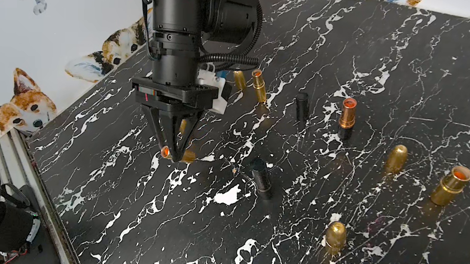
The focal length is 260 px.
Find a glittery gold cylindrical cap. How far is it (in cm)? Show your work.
Pixel: (450, 187)
Endpoints: (434, 202), (468, 168)
Size in pixels = √((468 - 434)² + (202 - 168)²) = 48 px
Actual size ≈ 5.4 cm
Depth = focal length × actual size / size in pixels = 260 × 5.4 / 48 = 29.2 cm
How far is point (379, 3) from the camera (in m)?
0.511
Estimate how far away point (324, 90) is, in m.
0.435
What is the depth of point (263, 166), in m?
0.305
